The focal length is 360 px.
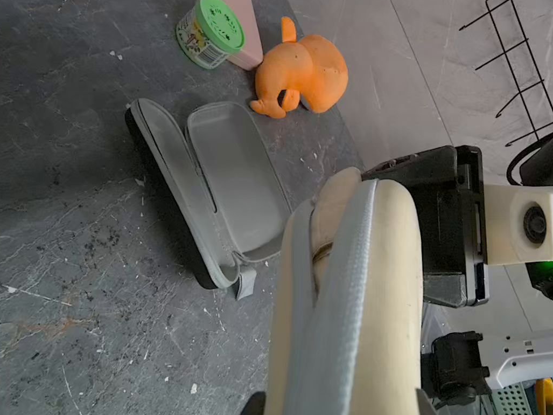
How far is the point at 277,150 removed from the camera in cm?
55.4

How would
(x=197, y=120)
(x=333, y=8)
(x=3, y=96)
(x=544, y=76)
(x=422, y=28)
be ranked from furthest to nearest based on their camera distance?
(x=333, y=8) > (x=422, y=28) > (x=544, y=76) > (x=197, y=120) > (x=3, y=96)

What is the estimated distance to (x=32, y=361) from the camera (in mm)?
264

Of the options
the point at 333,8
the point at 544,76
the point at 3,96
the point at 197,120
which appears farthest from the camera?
the point at 333,8

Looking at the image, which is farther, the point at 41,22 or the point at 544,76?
the point at 544,76

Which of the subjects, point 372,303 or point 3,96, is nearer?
point 372,303

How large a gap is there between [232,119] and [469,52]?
51.0 cm

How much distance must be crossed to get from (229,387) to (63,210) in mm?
203

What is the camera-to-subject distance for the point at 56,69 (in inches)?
13.59

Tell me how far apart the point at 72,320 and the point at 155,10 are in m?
0.342

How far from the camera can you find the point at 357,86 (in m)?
0.800

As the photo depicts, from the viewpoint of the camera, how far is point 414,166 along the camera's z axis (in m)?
0.207

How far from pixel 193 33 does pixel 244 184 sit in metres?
0.176

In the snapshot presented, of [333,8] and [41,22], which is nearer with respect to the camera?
[41,22]

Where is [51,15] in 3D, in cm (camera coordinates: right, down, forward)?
(-19.3, -15.9, 36.0)

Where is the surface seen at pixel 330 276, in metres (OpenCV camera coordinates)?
(0.014, 0.015, 0.085)

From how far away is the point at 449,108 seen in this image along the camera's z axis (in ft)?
2.324

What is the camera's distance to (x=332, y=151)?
0.684 m

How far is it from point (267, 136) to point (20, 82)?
11.52 inches

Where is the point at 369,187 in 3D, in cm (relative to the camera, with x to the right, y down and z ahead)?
(2.9, -0.6, 10.7)

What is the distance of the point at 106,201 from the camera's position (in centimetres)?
33.6

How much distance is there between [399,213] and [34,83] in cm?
33.3

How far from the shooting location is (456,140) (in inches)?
28.29
